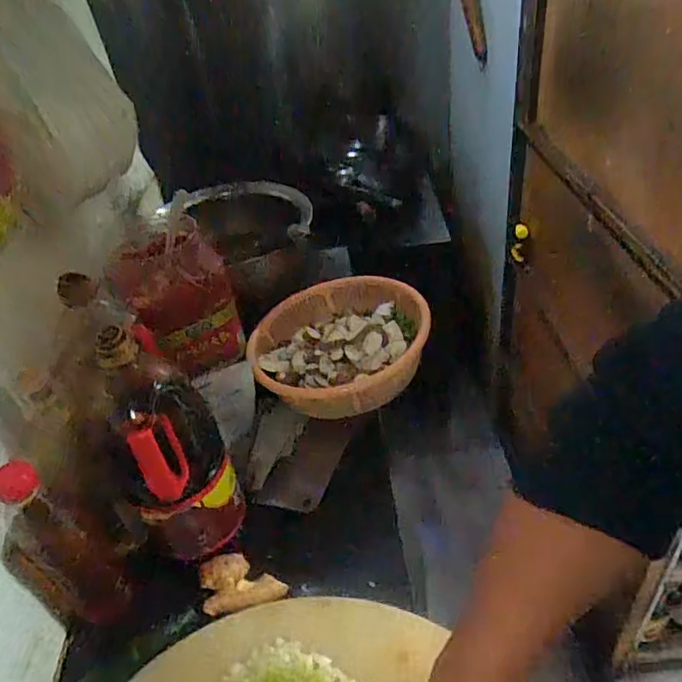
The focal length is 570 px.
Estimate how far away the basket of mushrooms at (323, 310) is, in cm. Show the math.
Endpoints: (246, 347), (424, 347)
Physical size ≈ 24.3 cm
Apparent size = 424 − 246 = 178 px
Distance from the camera = focal length × physical size / apparent size = 570 × 24.3 / 178 = 77.8 cm
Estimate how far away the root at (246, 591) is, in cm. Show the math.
Endpoints: (202, 611), (288, 586)
Physical size ≈ 9.4 cm
Apparent size = √((288 − 202)² + (611 − 586)²) = 90 px
Distance from the camera = focal length × physical size / apparent size = 570 × 9.4 / 90 = 59.5 cm
